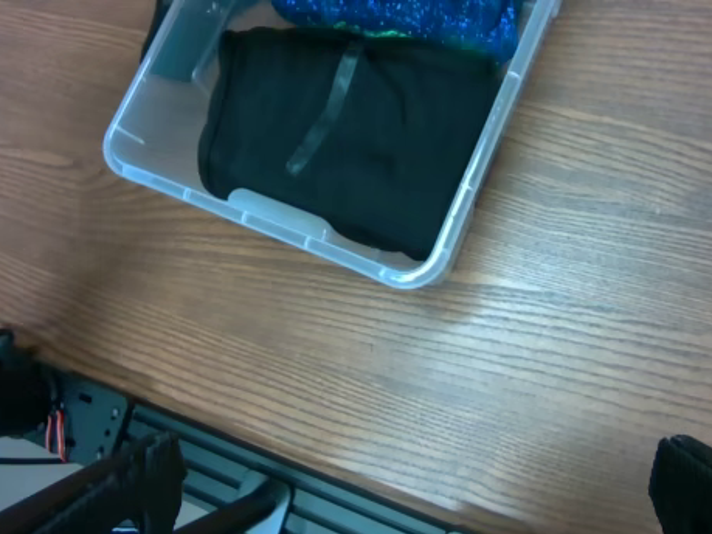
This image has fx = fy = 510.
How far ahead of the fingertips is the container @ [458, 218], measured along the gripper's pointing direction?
23.0 centimeters

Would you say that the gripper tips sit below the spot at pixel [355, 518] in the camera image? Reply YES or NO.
NO

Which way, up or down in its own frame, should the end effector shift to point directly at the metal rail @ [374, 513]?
down

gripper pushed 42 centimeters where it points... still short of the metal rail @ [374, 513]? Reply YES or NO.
NO

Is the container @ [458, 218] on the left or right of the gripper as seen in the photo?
right

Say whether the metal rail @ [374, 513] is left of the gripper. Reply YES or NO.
YES

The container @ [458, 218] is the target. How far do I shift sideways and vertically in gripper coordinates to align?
right 2.5 centimeters and down 2.6 centimeters

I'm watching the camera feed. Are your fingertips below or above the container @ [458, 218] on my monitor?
below

